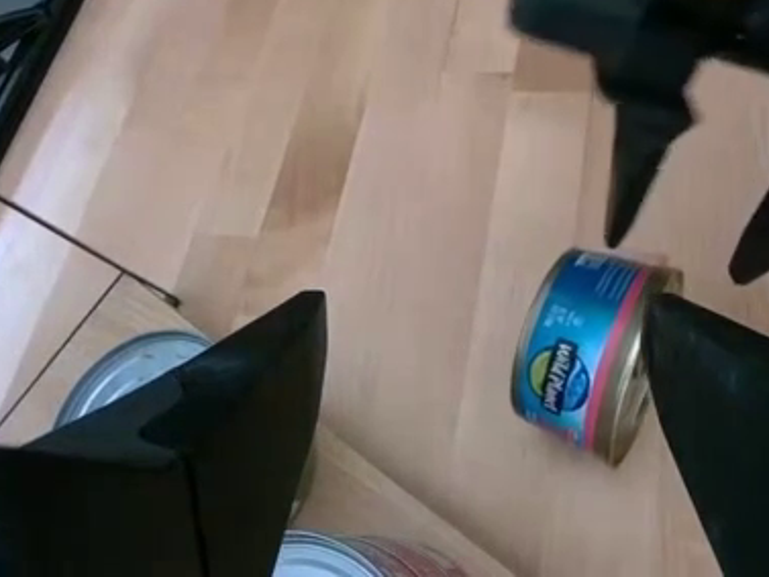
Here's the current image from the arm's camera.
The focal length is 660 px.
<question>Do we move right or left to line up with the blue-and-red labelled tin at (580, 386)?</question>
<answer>Right, I think.</answer>
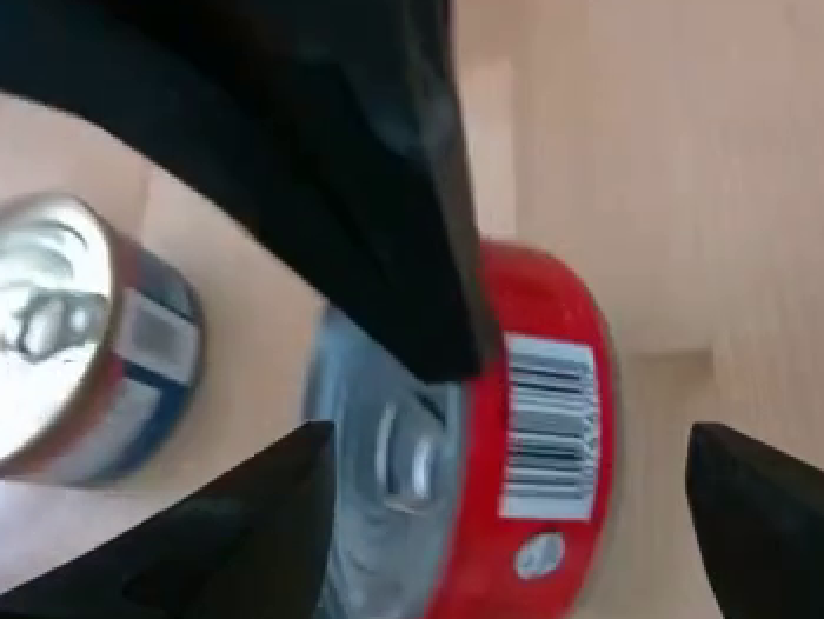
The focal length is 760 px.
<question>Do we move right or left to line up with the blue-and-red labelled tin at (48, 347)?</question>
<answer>Left, I think.</answer>
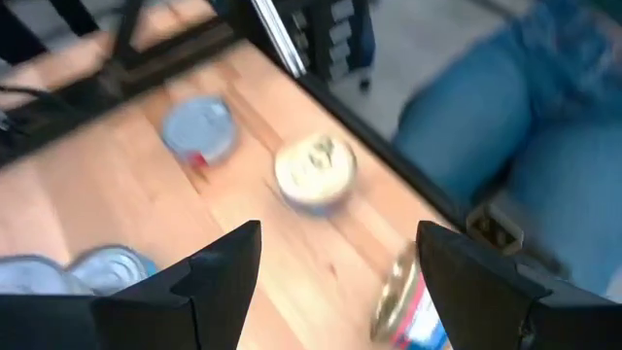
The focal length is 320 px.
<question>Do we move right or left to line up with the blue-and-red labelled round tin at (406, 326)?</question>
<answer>Right, I think.</answer>
